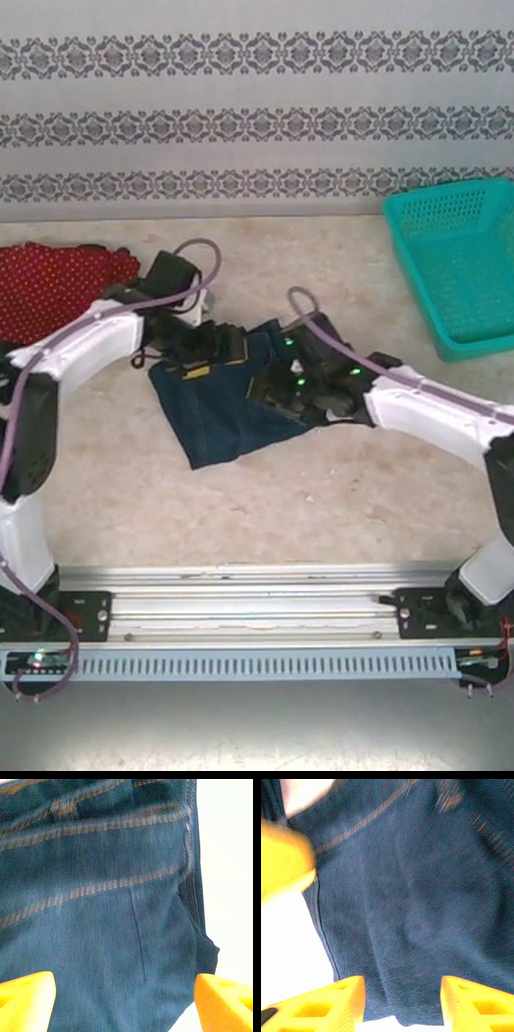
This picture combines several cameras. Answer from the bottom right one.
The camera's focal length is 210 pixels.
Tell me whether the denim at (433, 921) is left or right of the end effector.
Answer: right
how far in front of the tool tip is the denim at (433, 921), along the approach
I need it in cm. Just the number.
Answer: 6.2
